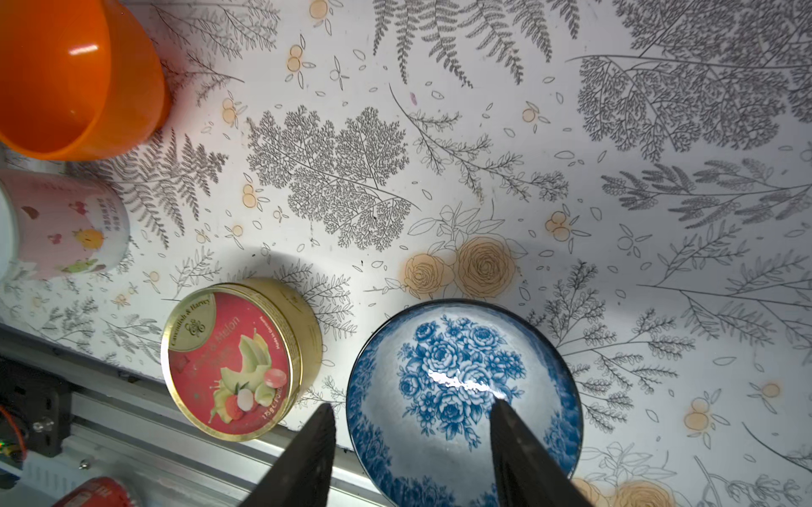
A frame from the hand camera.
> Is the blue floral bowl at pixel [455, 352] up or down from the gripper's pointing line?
down
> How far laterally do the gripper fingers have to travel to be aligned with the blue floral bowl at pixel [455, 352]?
right: 29 millimeters
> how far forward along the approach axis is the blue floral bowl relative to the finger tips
81 millimeters
